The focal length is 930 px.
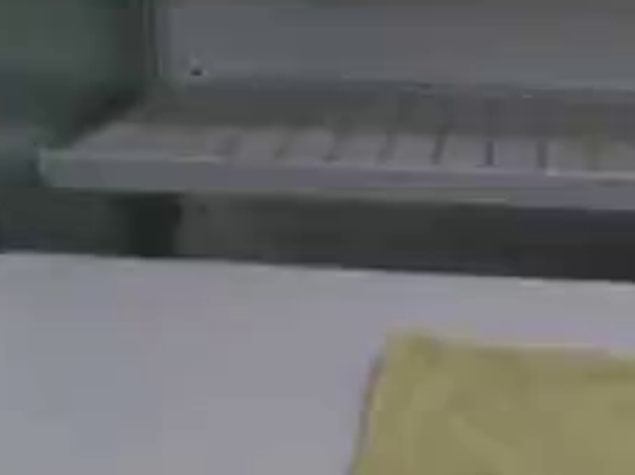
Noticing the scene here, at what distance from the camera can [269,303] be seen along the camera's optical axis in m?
0.525

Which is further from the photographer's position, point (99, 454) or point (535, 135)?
point (535, 135)

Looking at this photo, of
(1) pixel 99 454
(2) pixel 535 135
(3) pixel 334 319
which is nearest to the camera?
(1) pixel 99 454

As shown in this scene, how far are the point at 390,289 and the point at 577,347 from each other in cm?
12.2

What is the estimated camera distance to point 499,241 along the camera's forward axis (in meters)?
1.309

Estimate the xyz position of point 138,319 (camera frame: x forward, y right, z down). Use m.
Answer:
(0.513, -0.092, 0.045)

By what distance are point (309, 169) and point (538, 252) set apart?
45.3 cm

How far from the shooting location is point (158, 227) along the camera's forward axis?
138.2 cm

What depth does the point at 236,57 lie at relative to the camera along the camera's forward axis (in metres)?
1.343

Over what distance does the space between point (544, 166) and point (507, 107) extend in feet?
0.836

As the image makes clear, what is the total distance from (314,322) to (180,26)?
925 millimetres

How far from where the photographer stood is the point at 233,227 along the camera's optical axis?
4.531ft

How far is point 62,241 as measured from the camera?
114.1 cm

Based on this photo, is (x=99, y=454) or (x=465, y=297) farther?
(x=465, y=297)

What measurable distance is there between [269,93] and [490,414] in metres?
0.939

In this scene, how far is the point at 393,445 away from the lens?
383mm

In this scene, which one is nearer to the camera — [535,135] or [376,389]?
[376,389]

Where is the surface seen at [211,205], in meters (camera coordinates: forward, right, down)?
(1.378, -0.144, -0.043)

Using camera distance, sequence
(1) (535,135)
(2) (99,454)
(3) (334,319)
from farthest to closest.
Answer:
(1) (535,135) → (3) (334,319) → (2) (99,454)

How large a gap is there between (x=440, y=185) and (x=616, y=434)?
0.621 metres

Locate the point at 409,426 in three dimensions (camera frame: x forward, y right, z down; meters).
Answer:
(0.397, 0.041, 0.082)

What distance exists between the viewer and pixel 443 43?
1278 millimetres

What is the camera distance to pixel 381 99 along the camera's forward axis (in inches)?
49.51
